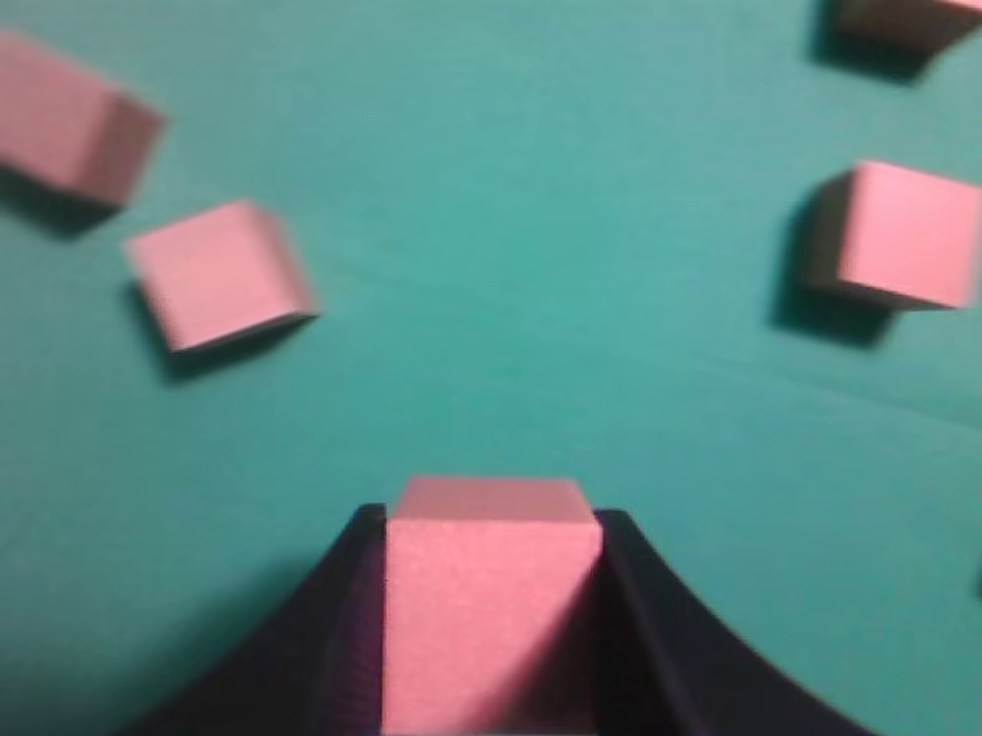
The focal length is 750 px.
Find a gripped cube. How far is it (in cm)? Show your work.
Position in the image: (493, 558)
Opposite edges: (386, 605), (594, 610)
Span in pixels = √((594 − 386)² + (610 − 605)²) = 208 px
True span ≈ 2.9 cm
Distance from the camera = focal length × true span ÷ span in pixels = 750 × 2.9 ÷ 208 = 10.5 cm
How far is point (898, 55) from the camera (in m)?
0.209
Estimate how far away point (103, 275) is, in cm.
21.0
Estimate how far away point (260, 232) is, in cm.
18.6
